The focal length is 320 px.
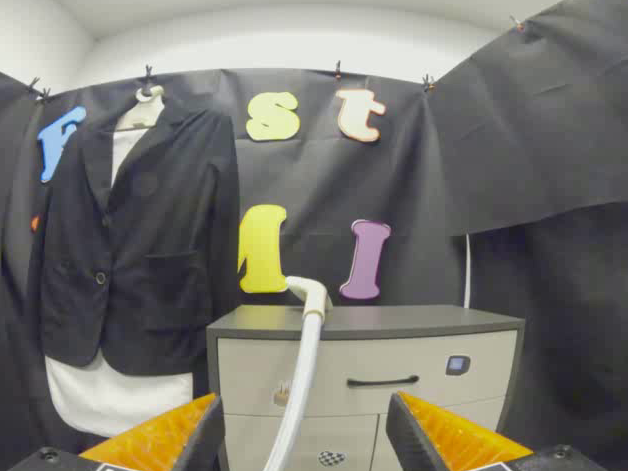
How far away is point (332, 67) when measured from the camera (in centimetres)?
121.1

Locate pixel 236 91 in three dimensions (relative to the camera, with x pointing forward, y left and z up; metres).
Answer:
(1.156, 0.305, 0.679)

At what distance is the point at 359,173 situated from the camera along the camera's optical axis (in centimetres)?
112.9

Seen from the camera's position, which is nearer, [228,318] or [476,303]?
[228,318]

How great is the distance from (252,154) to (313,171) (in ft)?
0.753

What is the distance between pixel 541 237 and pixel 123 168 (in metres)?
1.005

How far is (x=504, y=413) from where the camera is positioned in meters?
0.428

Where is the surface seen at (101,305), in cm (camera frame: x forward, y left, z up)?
(47.4, 38.3, -13.1)

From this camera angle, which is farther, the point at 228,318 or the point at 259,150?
the point at 259,150

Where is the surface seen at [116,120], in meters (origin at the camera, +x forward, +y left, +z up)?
(0.613, 0.461, 0.332)

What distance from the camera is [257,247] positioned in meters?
1.036

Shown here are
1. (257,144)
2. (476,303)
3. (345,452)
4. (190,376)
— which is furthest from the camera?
(257,144)

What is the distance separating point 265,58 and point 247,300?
1.171 metres

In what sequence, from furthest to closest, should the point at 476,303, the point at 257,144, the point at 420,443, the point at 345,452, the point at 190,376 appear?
the point at 257,144 → the point at 476,303 → the point at 190,376 → the point at 345,452 → the point at 420,443

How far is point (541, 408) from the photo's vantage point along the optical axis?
57.3 cm

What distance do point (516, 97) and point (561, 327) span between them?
28.80 inches

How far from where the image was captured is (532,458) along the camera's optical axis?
0.056 metres

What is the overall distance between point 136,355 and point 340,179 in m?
0.889

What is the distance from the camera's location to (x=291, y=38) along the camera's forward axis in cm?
125.1

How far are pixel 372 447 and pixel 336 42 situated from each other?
1679 mm

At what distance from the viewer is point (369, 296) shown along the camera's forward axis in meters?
1.103

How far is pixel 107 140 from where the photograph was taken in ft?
1.913

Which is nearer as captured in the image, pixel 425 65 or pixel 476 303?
pixel 476 303
